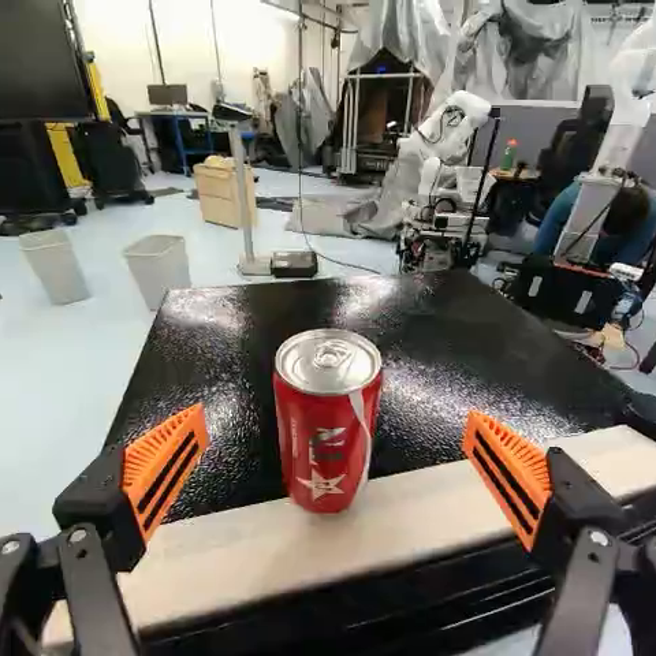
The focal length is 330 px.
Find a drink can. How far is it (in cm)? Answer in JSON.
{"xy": [310, 444], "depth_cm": 17.5}
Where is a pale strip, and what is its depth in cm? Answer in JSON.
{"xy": [228, 552], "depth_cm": 19.4}
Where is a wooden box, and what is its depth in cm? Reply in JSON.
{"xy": [220, 190], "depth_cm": 324.2}
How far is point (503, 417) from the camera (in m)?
0.282
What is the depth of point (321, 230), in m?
3.356
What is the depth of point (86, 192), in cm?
398.7
